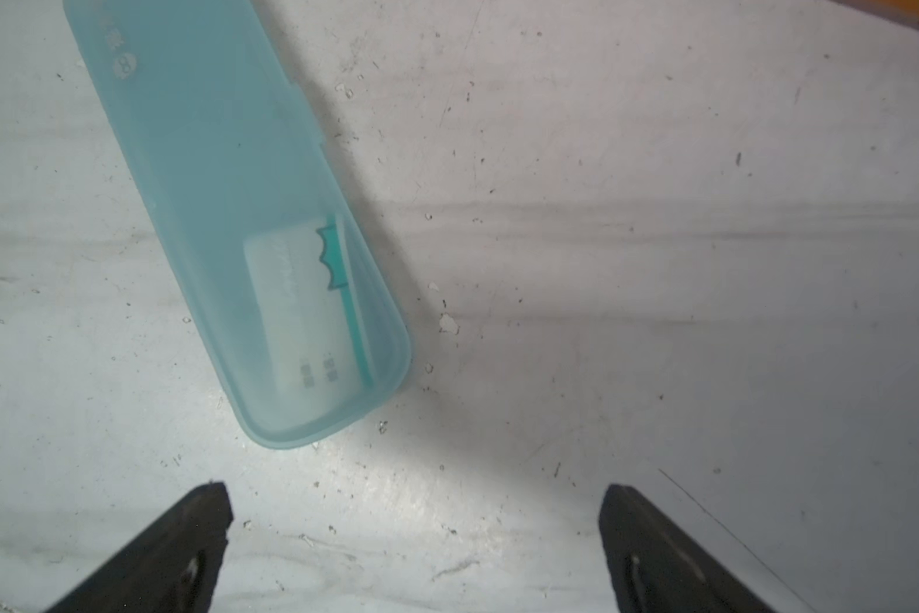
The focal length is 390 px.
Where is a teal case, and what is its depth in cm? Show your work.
Location: (295, 313)
Edge pixels: (149, 214), (322, 139)
Span in pixels = √((322 − 149)² + (214 − 139)²) = 189 px
Actual span ≈ 7.9 cm
Distance from the camera = focal length × actual span / span in pixels = 390 × 7.9 / 189 = 16.3 cm
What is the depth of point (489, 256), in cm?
15.9
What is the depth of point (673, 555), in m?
0.07
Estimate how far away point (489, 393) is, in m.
0.16
